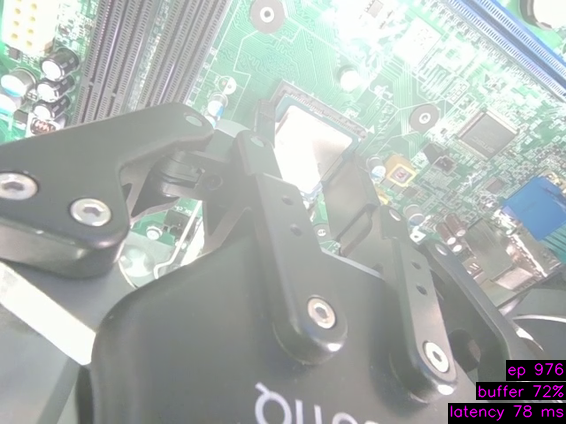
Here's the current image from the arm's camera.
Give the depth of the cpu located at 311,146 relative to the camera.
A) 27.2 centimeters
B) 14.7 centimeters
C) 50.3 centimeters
B)
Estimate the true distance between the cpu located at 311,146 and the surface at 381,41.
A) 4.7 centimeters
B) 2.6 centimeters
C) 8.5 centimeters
A)
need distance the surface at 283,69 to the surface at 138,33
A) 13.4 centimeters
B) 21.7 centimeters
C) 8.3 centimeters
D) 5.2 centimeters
D)
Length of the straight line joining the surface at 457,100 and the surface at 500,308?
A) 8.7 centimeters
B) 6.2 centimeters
A)
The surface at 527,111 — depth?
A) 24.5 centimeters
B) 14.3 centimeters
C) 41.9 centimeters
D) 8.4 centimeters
B)
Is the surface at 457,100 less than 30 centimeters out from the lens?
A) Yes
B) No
A)
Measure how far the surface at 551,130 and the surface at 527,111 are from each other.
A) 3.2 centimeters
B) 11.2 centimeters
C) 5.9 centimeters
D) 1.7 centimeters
D)
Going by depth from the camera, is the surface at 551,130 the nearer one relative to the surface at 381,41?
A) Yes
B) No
B)
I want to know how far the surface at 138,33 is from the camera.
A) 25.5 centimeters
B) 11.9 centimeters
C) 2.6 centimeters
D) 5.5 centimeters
B)
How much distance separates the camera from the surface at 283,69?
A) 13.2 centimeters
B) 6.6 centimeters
A)
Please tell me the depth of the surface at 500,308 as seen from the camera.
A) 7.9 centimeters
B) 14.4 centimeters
B)
